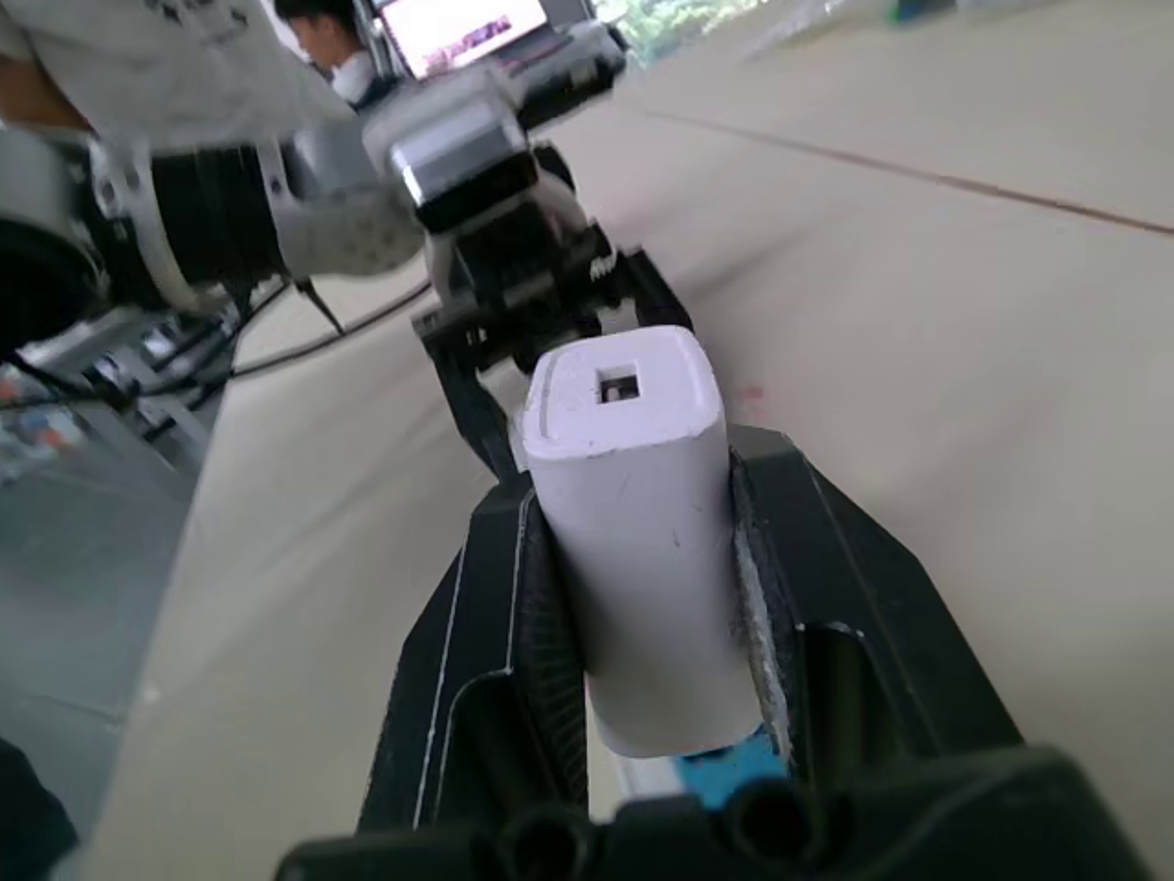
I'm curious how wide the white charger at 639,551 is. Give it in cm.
Roughly 1.9 cm.

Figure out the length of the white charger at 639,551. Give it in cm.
Roughly 5.4 cm.

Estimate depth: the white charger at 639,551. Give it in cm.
Roughly 7.8 cm.

